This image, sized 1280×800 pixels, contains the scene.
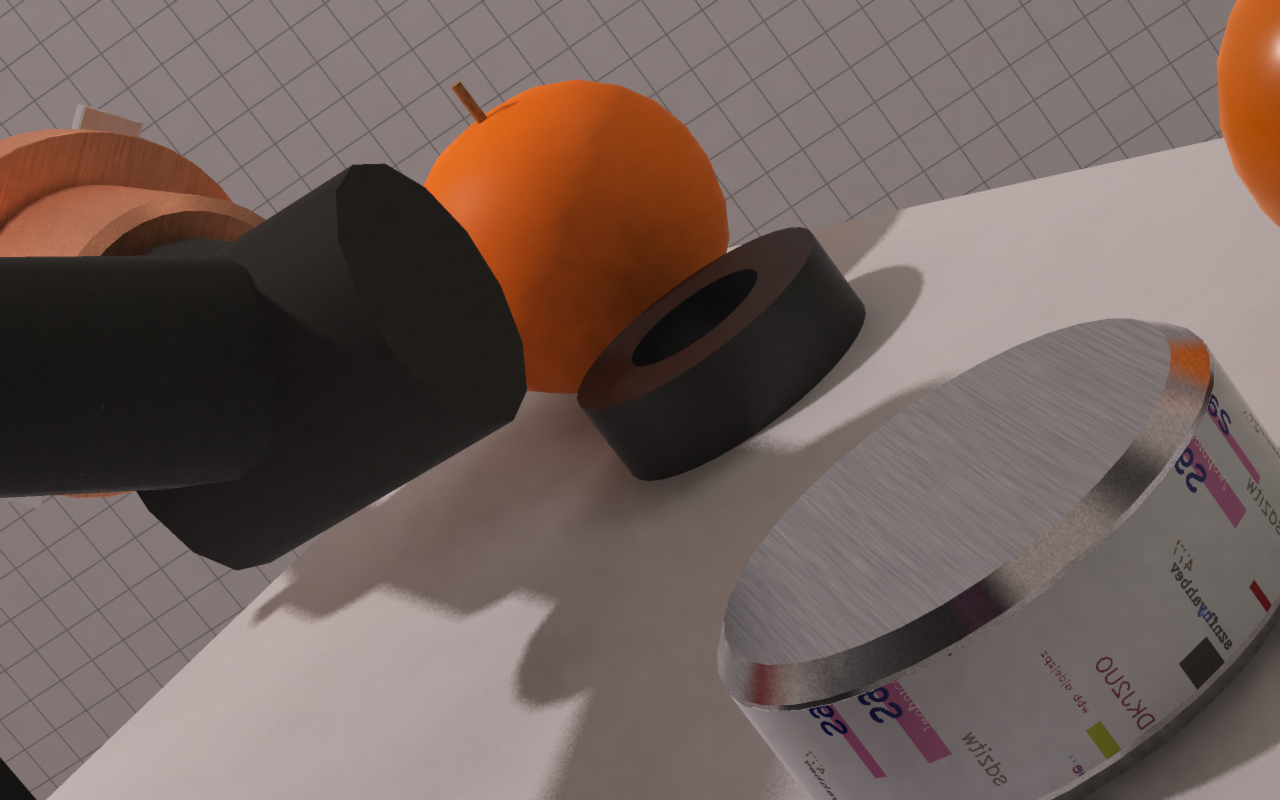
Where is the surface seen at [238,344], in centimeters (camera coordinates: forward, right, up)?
(60.1, -7.2, 1.0)

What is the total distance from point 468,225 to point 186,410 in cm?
14.6

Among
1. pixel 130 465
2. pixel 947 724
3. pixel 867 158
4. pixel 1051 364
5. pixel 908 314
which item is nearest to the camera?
pixel 947 724

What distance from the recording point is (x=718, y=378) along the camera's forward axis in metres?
0.67

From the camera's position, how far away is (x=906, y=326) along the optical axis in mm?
670

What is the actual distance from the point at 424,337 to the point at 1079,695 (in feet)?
0.64

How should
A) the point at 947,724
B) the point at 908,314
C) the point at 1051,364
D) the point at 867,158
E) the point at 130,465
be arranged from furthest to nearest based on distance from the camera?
the point at 867,158
the point at 908,314
the point at 130,465
the point at 1051,364
the point at 947,724

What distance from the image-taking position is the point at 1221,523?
456mm

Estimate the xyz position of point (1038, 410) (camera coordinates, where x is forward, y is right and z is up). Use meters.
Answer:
(0.485, 0.058, -0.002)

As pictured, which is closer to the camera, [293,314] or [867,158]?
[293,314]

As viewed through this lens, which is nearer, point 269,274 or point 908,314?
point 269,274

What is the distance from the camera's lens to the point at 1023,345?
20.13 inches

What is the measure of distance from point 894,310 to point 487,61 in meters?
2.25

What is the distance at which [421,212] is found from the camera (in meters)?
0.63

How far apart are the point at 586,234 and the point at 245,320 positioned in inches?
5.27

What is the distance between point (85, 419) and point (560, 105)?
0.18 meters

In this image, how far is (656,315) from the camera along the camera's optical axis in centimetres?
71.5

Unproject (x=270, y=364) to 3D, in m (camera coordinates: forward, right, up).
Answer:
(0.604, -0.067, 0.006)

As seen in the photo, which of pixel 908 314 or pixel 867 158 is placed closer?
pixel 908 314

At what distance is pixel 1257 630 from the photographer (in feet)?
1.50

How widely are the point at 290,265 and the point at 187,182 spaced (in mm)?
169

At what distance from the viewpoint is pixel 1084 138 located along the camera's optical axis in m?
2.90

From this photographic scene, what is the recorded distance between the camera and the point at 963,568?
454 millimetres
